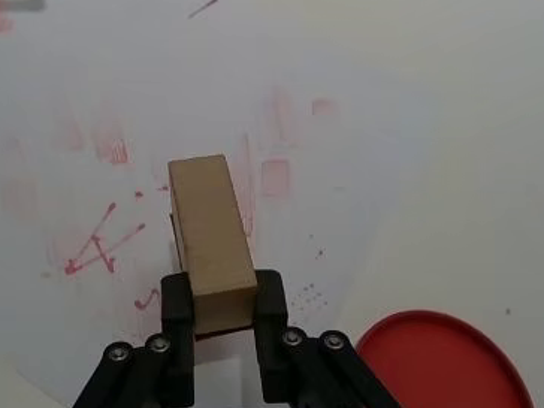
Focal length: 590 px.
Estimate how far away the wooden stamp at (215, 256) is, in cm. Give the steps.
Actual size ~ 5.1 cm
Edge pixels: (194, 158), (231, 330)
Size in the image = sqrt((231 - 194)**2 + (330 - 158)**2) = 176 px
Distance = focal length * actual size / size in the image = 590 * 5.1 / 176 = 17.1 cm
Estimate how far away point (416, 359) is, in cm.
20.6
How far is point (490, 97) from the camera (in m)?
0.293
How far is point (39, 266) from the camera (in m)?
0.227
